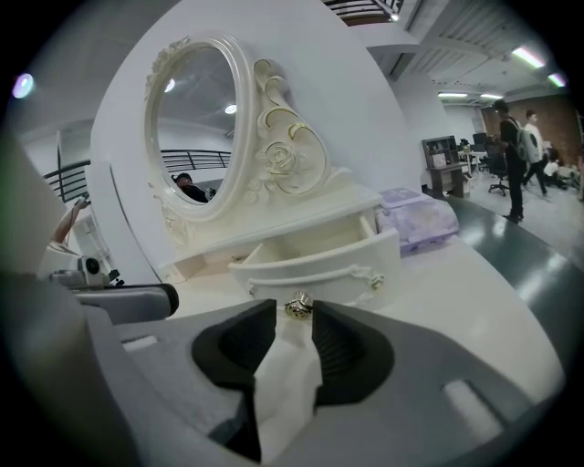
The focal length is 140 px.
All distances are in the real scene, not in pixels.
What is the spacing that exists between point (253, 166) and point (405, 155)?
33.5 cm

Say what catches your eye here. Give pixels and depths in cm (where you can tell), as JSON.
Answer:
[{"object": "knob", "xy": [298, 304]}, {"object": "drawer", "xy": [319, 267], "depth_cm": 10.7}]

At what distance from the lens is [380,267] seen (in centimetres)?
10.2

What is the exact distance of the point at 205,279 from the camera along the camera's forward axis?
35.7 centimetres

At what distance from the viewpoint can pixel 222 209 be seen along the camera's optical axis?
34.5cm

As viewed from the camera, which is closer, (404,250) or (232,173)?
(404,250)

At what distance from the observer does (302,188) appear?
0.275m

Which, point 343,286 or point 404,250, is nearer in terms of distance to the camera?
point 343,286

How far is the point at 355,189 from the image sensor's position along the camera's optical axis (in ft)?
0.716

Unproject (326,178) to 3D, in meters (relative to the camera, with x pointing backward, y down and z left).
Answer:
(-0.253, -0.108, -0.066)

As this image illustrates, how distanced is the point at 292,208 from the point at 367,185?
0.543 feet

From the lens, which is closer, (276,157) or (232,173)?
(276,157)

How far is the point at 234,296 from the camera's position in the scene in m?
0.245

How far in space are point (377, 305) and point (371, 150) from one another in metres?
0.276

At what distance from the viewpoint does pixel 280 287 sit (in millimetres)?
118

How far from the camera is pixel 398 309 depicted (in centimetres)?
10.6

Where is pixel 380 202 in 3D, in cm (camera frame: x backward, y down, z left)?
(-13.3, -3.5, -9.6)
